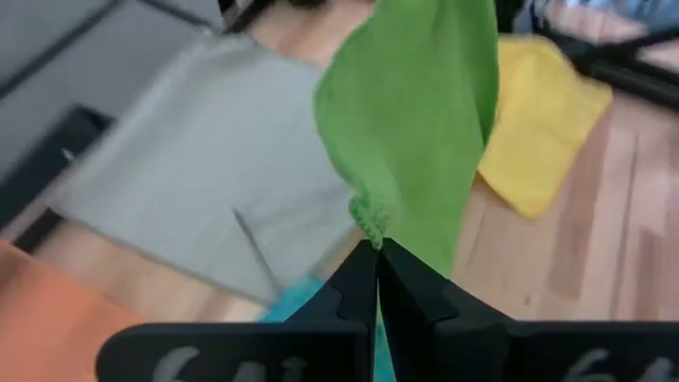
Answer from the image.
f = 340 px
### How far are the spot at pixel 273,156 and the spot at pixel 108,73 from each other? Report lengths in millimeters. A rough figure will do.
1582 millimetres

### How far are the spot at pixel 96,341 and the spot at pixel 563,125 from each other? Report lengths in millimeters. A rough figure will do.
651 millimetres

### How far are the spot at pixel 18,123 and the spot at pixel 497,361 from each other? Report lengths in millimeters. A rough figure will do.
2007 millimetres

